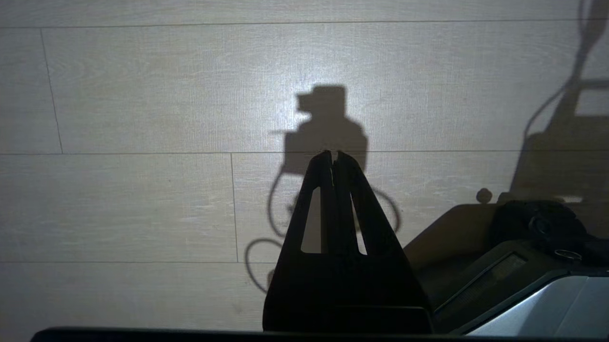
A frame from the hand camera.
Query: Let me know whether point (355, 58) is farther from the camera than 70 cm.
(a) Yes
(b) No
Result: b
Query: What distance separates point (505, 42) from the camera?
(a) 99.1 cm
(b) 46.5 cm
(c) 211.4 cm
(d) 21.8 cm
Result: b
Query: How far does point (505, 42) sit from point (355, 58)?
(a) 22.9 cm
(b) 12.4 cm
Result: a
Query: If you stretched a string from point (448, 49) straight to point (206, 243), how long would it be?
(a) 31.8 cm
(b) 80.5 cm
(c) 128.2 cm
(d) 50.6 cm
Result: d
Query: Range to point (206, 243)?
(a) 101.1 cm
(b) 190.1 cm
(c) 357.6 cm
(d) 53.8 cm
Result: d
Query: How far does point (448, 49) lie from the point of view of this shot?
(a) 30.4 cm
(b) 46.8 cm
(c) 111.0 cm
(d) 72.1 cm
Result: b
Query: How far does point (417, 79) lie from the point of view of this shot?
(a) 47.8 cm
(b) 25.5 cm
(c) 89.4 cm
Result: a
